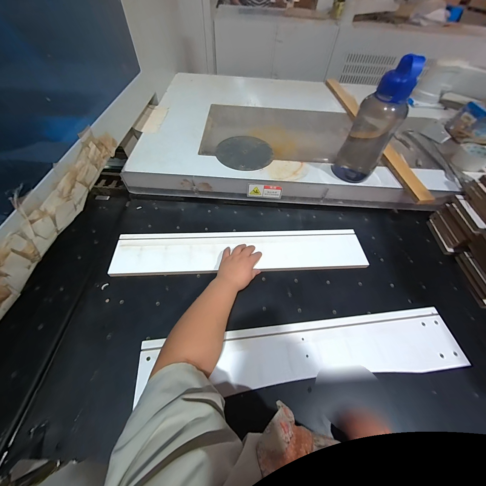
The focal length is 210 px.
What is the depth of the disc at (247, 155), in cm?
67.4
